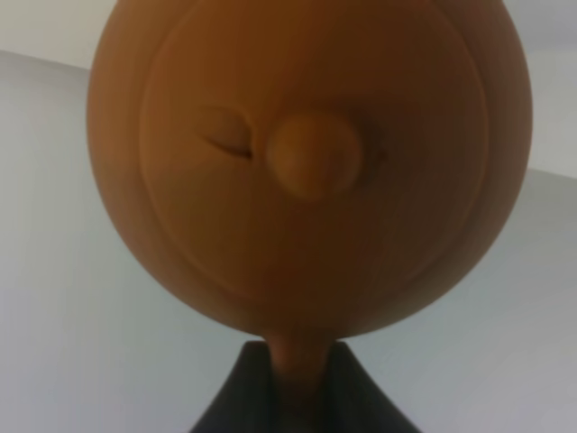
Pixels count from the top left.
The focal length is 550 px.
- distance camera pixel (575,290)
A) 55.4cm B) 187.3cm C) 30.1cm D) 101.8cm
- C) 30.1cm
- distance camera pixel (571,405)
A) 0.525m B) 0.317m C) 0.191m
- B) 0.317m
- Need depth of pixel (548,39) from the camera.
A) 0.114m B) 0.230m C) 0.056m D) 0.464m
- B) 0.230m
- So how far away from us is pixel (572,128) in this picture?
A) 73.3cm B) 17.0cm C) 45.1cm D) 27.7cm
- D) 27.7cm
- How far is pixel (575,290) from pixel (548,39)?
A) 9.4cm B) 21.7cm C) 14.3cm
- C) 14.3cm
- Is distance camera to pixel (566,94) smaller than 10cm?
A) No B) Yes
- A) No
